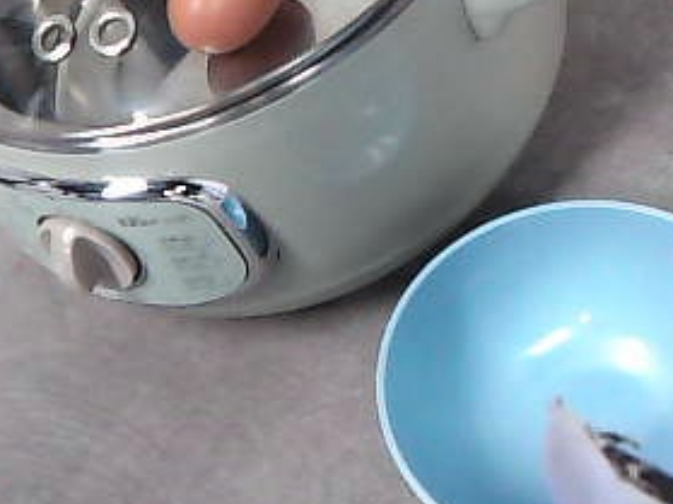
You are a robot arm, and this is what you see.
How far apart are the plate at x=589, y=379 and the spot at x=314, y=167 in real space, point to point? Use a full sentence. A string stretched from the plate at x=589, y=379 to the spot at x=314, y=167 would measure 12.0 centimetres.
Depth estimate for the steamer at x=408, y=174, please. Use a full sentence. Measured from the camera, the steamer at x=408, y=174 is 37.1 centimetres away.
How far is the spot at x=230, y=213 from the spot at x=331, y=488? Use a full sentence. A straight line from the spot at x=230, y=213 to the spot at x=331, y=488 would be 11.4 centimetres long.
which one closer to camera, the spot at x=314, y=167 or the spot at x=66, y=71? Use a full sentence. Between the spot at x=314, y=167 and the spot at x=66, y=71, the one more in the foreground is the spot at x=314, y=167.
